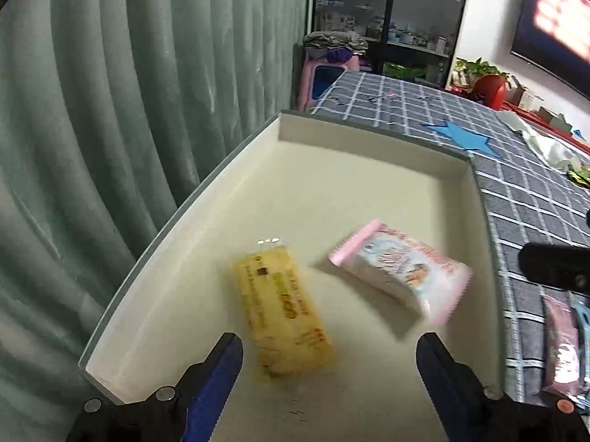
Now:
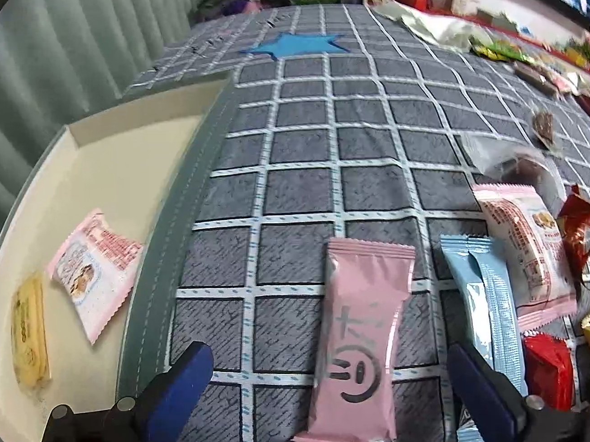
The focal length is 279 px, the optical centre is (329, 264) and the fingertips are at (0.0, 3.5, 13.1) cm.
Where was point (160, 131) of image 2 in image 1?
[390, 171]
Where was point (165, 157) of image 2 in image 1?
[420, 201]
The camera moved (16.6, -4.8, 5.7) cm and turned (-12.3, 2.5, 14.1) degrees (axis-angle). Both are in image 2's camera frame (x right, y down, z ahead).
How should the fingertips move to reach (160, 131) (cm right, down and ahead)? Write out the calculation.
Same point in image 1: (390, 171)
Lens distortion: too large to triangulate
Depth by eye: about 17.8 cm
Right of the camera: about -13.8 cm
Down from the camera: about -10.9 cm
Offset = (right, down, depth) - fingertips = (-13.8, -10.9, 17.8) - (0.0, 3.5, 13.1) = (-13.8, -14.4, 4.7) cm
Is that point where the fingertips would close? no
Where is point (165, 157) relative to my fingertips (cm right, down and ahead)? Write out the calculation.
Same point in image 1: (420, 201)
Lens distortion: too large to triangulate
Depth by eye: about 16.2 cm
Right of the camera: about -11.6 cm
Down from the camera: about -7.6 cm
Offset = (right, down, depth) - fingertips = (-11.6, -7.6, 16.2) - (0.0, 3.5, 13.1) = (-11.6, -11.1, 3.1) cm
Is that point where the fingertips would close? no
